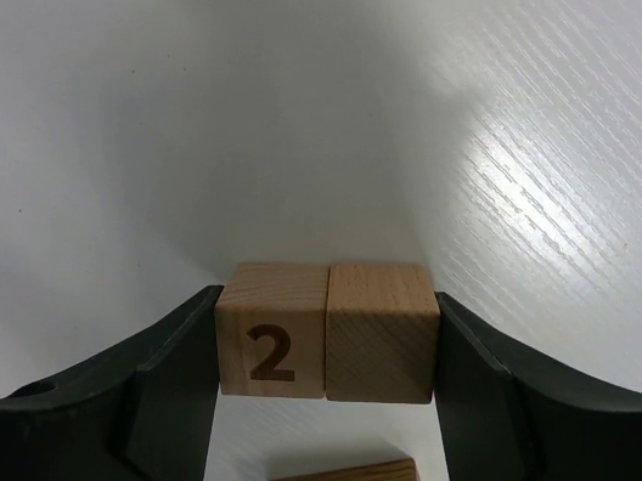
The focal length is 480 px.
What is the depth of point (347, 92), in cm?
13.4
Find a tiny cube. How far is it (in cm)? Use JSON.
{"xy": [270, 307], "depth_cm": 12.8}
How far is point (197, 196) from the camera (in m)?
0.147
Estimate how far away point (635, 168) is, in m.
0.135
